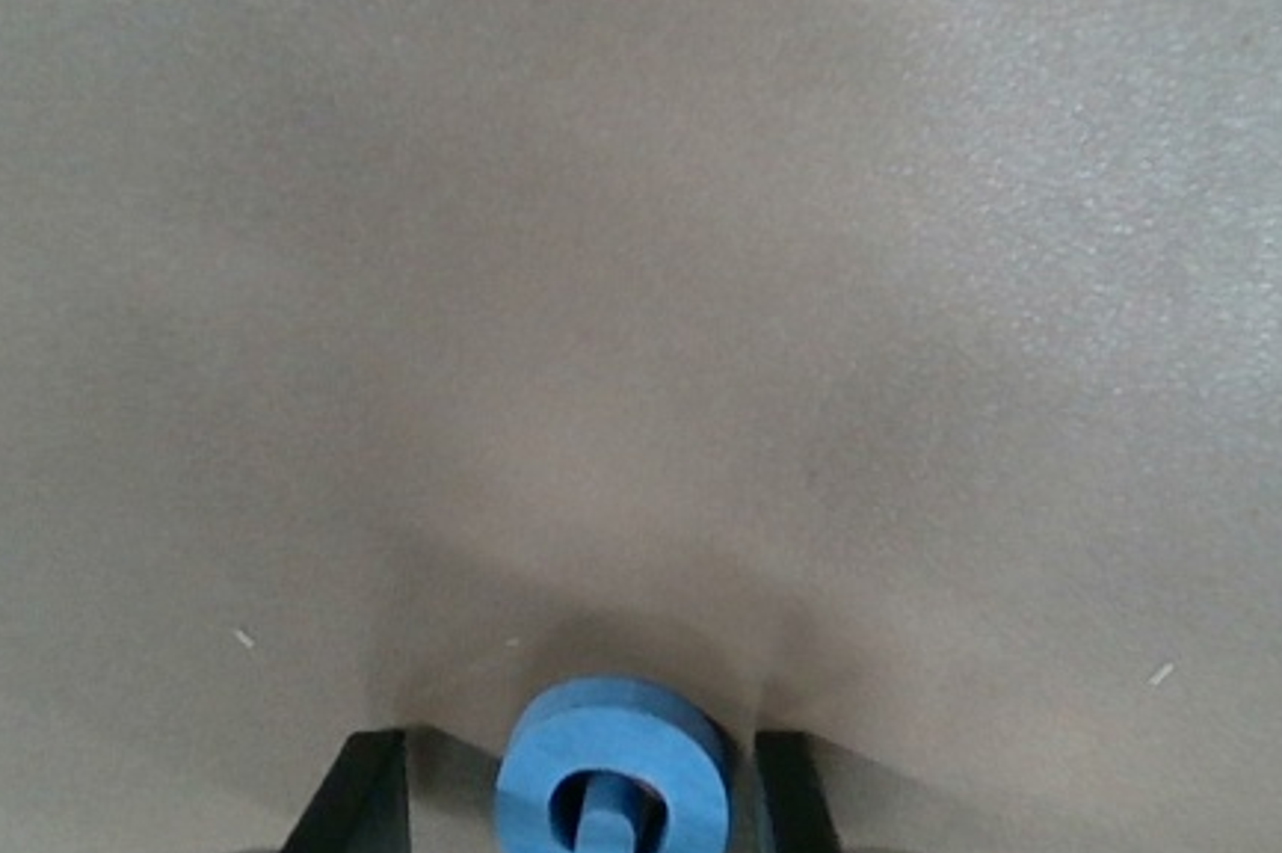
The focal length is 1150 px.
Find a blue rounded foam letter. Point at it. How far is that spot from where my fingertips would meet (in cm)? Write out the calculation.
Where the fingertips would meet: pixel (574, 786), depth ~ 16.4 cm
Blue rounded foam letter: pixel (614, 777), depth ~ 15.0 cm
Forward = object depth - fingertip depth = 15.0 - 16.4 = -1.4 cm
Right of the fingertips ~ 0.6 cm
Down from the fingertips ~ -0.6 cm
Distance = sqrt(forward**2 + right**2 + down**2) = sqrt((-1.4)**2 + 0.6**2 + (-0.6)**2) = 1.6 cm
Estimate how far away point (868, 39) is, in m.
0.132
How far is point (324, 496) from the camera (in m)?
0.150
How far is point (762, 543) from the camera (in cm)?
14.7
